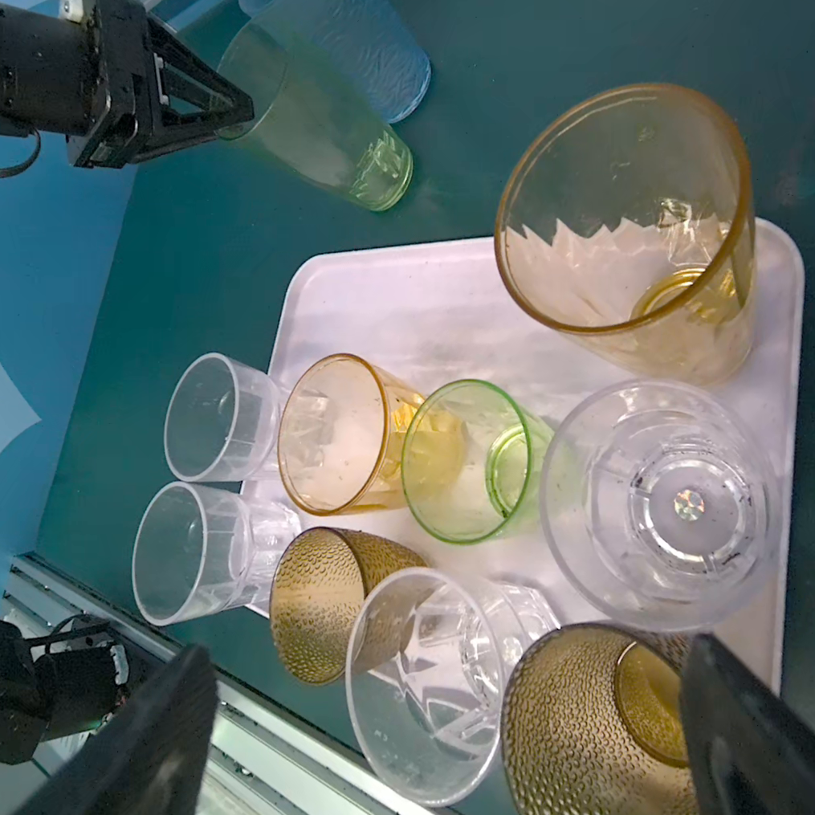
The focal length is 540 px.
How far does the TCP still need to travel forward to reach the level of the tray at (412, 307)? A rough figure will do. Roughly 0.32 m
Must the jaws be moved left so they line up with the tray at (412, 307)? Yes
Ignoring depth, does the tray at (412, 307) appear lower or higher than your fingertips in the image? Higher
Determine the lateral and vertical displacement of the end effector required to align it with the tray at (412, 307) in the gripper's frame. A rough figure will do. 0.01 m to the left, 0.06 m down
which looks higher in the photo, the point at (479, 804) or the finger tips The finger tips
